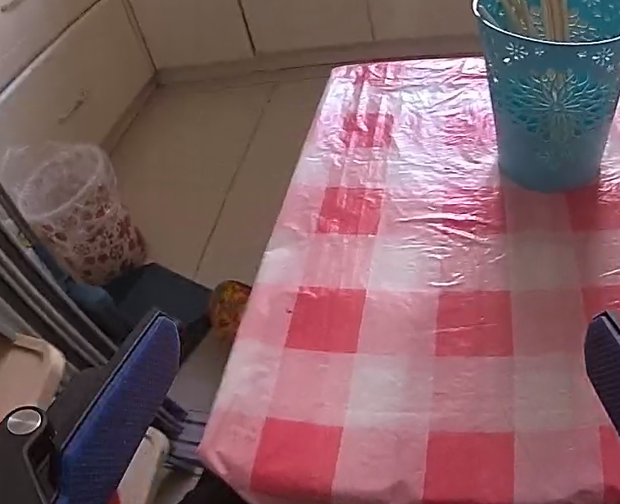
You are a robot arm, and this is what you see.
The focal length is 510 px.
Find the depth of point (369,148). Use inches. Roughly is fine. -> 19 in
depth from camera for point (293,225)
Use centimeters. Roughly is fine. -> 45 cm
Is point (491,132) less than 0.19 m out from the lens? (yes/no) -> no
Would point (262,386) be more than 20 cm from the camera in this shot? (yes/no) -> yes
